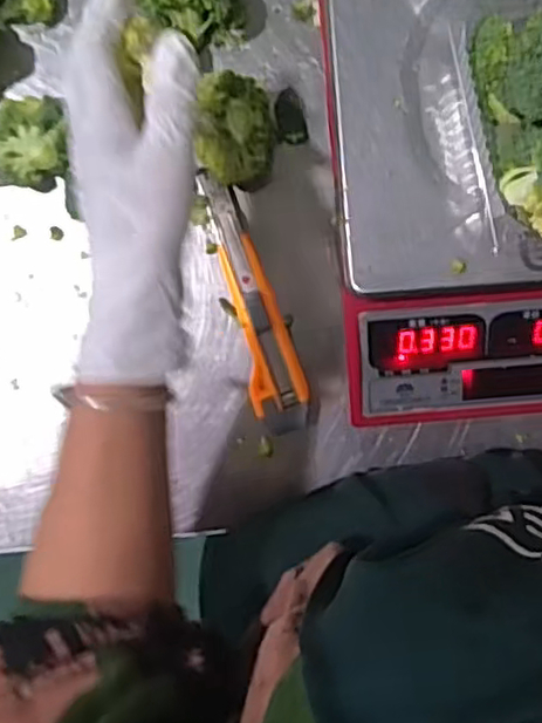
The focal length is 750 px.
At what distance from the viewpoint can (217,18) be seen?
1.582 feet

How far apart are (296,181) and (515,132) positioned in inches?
7.52

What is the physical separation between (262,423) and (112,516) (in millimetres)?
162

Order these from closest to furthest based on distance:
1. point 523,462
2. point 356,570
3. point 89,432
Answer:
point 356,570, point 89,432, point 523,462

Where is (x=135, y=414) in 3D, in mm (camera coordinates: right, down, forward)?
(-66, 25, 378)

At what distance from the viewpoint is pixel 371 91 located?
1.359 feet

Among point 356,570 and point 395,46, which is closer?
point 356,570

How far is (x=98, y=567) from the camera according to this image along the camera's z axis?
1.236 feet

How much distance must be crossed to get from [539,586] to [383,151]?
247mm

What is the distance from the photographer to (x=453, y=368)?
0.473m

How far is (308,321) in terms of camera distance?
0.541m

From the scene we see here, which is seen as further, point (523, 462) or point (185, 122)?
point (523, 462)

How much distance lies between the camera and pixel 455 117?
0.413 metres

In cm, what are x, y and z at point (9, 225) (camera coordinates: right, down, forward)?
(-17.9, -9.5, 53.0)

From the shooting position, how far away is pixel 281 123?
0.518 m

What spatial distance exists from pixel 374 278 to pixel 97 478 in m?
0.182

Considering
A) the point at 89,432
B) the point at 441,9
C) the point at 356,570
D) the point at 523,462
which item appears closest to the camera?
the point at 356,570

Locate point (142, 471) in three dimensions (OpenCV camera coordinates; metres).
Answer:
(-0.064, 0.055, 0.391)

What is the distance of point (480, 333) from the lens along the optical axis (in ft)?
1.505

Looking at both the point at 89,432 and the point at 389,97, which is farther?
the point at 389,97

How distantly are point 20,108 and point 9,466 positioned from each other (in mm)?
245

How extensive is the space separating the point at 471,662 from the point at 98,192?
0.800 feet

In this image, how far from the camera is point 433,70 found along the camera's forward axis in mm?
413
